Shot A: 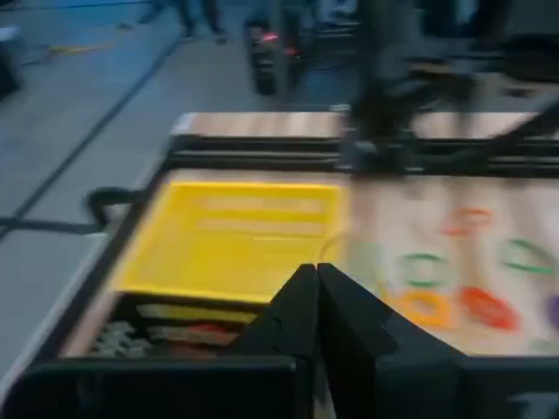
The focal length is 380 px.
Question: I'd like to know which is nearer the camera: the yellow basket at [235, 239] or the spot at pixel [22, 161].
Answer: yellow basket at [235, 239]

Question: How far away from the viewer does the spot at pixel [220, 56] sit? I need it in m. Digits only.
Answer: 3.15

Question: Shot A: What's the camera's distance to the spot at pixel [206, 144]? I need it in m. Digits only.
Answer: 0.71

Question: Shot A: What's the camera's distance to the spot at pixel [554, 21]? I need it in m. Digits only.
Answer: 0.26

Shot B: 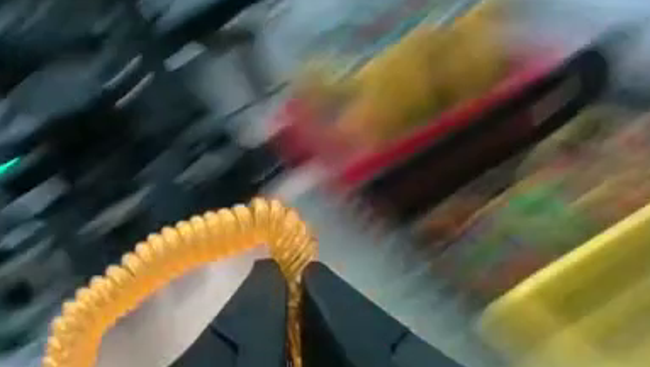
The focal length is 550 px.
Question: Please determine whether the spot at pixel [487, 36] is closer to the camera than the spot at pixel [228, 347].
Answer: no

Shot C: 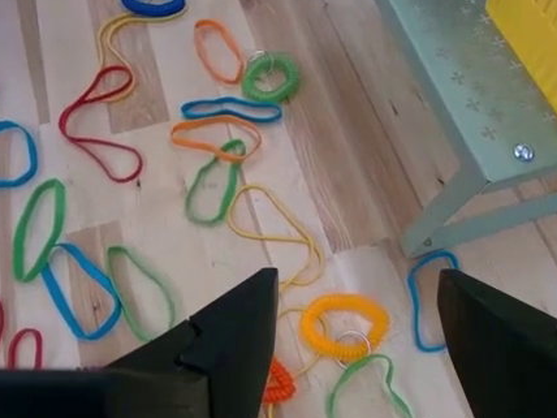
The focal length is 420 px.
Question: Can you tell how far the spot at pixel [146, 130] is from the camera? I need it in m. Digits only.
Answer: 0.35

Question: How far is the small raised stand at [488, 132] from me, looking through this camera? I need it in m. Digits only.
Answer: 0.18

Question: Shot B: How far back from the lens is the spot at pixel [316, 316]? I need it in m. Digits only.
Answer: 0.08

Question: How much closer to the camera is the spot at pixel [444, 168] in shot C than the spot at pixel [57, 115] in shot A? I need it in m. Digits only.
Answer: 2.42

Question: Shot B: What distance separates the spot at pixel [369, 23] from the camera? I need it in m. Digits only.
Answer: 0.34

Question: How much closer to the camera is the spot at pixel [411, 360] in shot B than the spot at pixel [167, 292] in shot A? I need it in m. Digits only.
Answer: 0.18

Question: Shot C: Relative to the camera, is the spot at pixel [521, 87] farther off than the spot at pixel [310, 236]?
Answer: no

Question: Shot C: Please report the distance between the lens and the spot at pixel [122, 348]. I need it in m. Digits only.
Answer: 0.28

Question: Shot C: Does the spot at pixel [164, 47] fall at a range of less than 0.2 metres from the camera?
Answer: no

